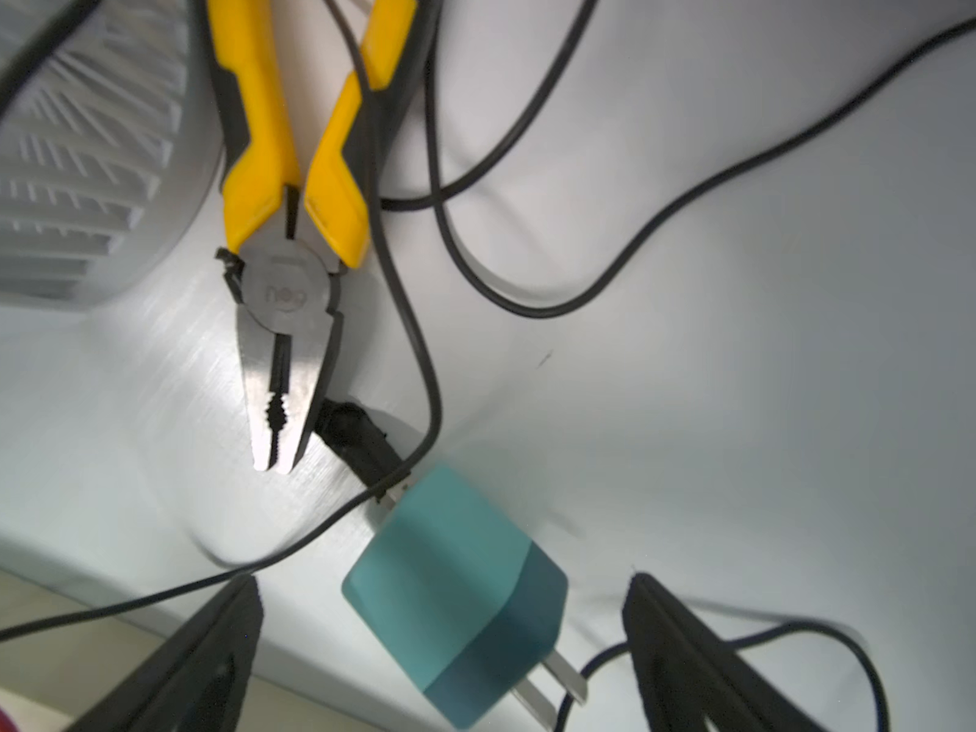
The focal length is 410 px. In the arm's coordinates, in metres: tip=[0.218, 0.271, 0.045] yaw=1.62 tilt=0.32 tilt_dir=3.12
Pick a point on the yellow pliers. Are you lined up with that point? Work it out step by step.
Yellow pliers: pixel (282, 354)
Where the gripper would land: (442, 589)
Gap right in the image ≈ -0.040 m
Gap up in the image ≈ 0.050 m
Image right, in the arm's axes = (cos(yaw), sin(yaw)) = (cos(1.62), sin(1.62)) = (-0.049, 0.999)
Image up, in the arm's axes = (-sin(yaw), cos(yaw)) = (-0.999, -0.049)
Move = gap right × image right + gap up × image up = -0.040 × (-0.049, 0.999) + 0.050 × (-0.999, -0.049) = (-0.048, -0.042) m
New position = tip + move = (0.218, 0.271) + (-0.048, -0.042) = (0.170, 0.229) m
Length of the move = √((-0.048)² + (-0.042)²) = 0.064 m
Lined up (within 0.02 m)? 0.064 ≥ 0.02, so no
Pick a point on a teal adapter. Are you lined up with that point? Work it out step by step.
Teal adapter: pixel (457, 609)
Where the gripper would land: (442, 589)
Gap right in the image ≈ 0.004 m
Gap up in the image ≈ -0.004 m
Image right, in the arm's axes = (cos(yaw), sin(yaw)) = (cos(1.62), sin(1.62)) = (-0.049, 0.999)
Image up, in the arm's axes = (-sin(yaw), cos(yaw)) = (-0.999, -0.049)
Move = gap right × image right + gap up × image up = 0.004 × (-0.049, 0.999) + (-0.004) × (-0.999, -0.049) = (0.004, 0.004) m
New position = tip + move = (0.218, 0.271) + (0.004, 0.004) = (0.222, 0.275) m
Length of the move = √(0.004² + 0.004²) = 0.006 m
Lined up (within 0.02 m)? 0.006 < 0.02, so yes
